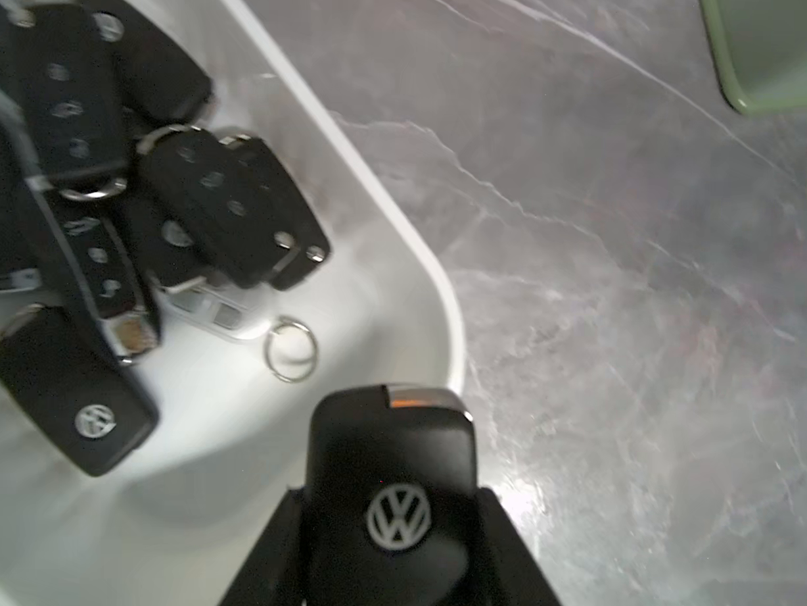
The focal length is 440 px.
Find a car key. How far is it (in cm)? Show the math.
Location: (85, 401)
Edges: (10, 325), (133, 449)
Size in pixels = √((133 - 10)² + (449 - 325)²) = 175 px
Real size ≈ 6.4 cm
Depth = focal length · real size / size in pixels = 440 · 6.4 / 175 = 16.1 cm
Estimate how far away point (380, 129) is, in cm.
23.4
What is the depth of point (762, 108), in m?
0.302
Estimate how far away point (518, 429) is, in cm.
23.3
